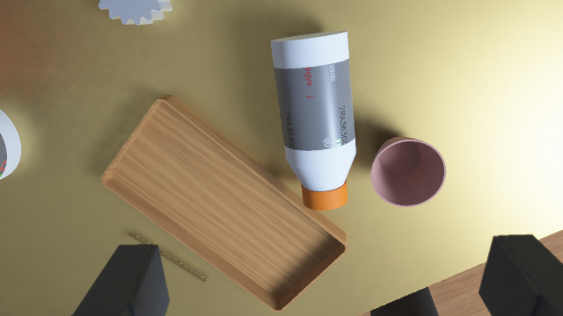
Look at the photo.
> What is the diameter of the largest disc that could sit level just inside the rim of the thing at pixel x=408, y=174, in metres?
0.04
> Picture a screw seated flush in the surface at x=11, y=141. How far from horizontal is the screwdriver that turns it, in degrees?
0
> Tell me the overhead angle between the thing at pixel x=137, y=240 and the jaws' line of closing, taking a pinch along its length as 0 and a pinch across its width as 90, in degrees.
36
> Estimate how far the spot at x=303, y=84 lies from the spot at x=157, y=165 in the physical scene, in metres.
0.14
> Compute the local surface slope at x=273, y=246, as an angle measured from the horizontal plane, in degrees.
0
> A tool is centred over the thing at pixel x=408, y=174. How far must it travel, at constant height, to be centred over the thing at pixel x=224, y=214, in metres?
0.13
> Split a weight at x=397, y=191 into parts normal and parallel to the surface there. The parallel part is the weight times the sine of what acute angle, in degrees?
76
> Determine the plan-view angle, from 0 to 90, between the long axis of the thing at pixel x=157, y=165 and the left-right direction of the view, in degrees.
39
